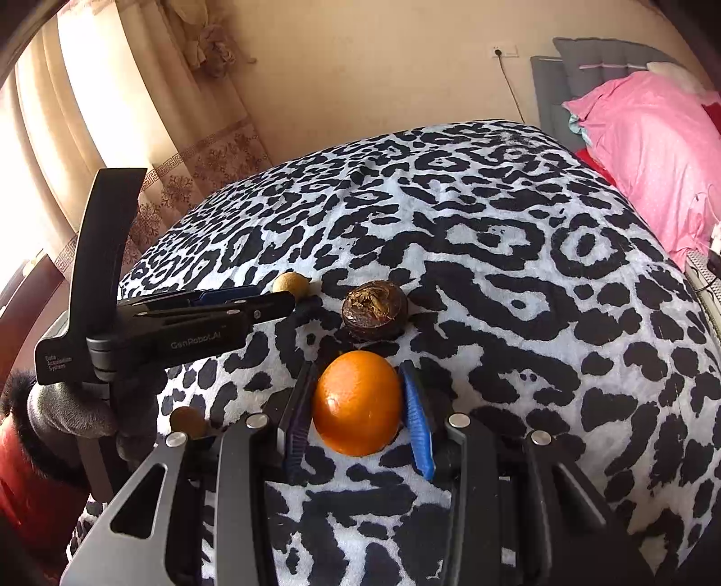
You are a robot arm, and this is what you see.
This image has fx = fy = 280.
**How far from the camera would you say the surface at <303, 499> is?
(A) 6.1 centimetres
(B) 21.7 centimetres
(C) 11.5 centimetres
(D) 40.8 centimetres**
C

**Depth reading at the surface at <175, 149>?
(A) 60.7 centimetres
(B) 170.8 centimetres
(C) 85.6 centimetres
(D) 120.9 centimetres**
C

**How far is the surface at <248, 410> from me, looking through this camera?
(A) 16.3 centimetres
(B) 7.6 centimetres
(C) 35.1 centimetres
(D) 75.4 centimetres**
A

**Between the surface at <275, 192> and the surface at <303, 499>, what's the distance?
(A) 25.7 centimetres
(B) 41.2 centimetres
(C) 10.0 centimetres
(D) 16.0 centimetres**
B

**Distance from camera to the surface at <169, 97> minus distance to the surface at <214, 351>: what is it?
(A) 18.2 centimetres
(B) 42.6 centimetres
(C) 65.0 centimetres
(D) 27.9 centimetres**
C

